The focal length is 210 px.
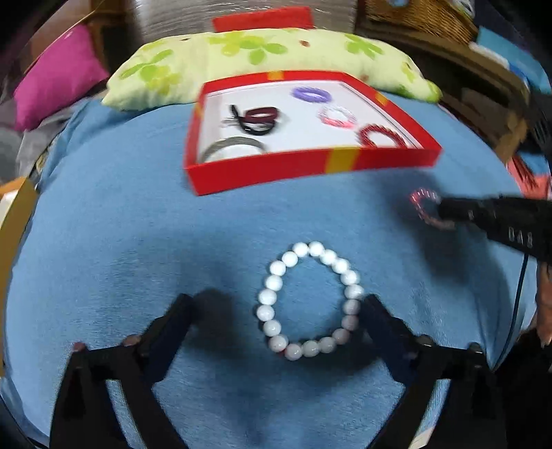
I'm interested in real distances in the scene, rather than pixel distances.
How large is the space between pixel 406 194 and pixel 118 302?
250 millimetres

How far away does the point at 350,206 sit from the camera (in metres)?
0.16

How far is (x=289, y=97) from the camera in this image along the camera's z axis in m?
0.27

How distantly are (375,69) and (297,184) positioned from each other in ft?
1.26

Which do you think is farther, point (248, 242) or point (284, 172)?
point (284, 172)

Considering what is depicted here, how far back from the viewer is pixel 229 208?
15.7 cm

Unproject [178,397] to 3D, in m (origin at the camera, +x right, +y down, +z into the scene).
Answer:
(-0.056, 0.093, 0.087)

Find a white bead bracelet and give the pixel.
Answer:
(309, 300)

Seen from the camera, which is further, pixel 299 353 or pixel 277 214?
pixel 277 214

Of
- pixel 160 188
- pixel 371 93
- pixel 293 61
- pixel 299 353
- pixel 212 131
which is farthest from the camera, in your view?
pixel 293 61

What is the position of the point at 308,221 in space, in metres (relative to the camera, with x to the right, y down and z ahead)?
(0.023, -0.011, 0.149)

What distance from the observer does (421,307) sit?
0.11 meters

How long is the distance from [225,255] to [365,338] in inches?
4.01

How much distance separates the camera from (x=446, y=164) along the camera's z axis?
7.89 inches

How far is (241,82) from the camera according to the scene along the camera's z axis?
297 millimetres

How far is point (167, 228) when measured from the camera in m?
0.15

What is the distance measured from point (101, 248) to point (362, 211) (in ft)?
0.72

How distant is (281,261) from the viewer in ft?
0.42
